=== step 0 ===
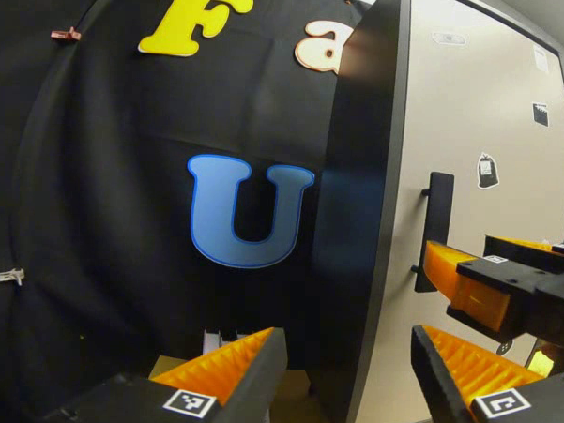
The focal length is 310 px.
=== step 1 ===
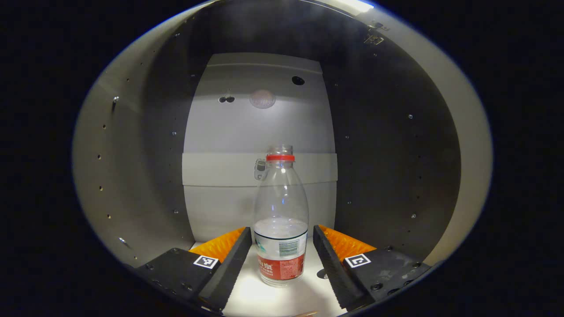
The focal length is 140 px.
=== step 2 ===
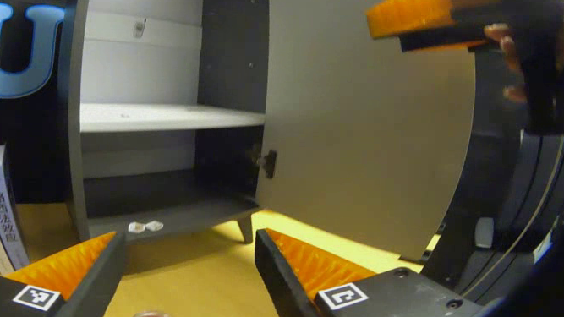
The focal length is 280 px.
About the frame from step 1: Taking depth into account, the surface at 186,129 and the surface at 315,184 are 342 millimeters apart.
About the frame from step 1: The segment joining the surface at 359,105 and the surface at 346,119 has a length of 60 millimeters.
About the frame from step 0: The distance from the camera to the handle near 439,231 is 287 millimeters.
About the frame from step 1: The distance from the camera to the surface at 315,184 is 330 millimeters.
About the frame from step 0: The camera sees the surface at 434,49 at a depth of 304 millimeters.
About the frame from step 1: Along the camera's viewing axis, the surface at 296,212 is 147 millimeters out.
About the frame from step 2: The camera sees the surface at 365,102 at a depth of 385 millimeters.
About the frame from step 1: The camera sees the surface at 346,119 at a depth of 314 millimeters.
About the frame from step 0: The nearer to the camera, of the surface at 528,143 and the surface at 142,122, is the surface at 528,143.
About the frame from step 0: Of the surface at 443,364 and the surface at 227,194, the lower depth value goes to the surface at 443,364.
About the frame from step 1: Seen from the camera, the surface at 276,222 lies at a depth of 138 millimeters.
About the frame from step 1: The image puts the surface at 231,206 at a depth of 278 millimeters.
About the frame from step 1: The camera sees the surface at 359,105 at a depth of 263 millimeters.
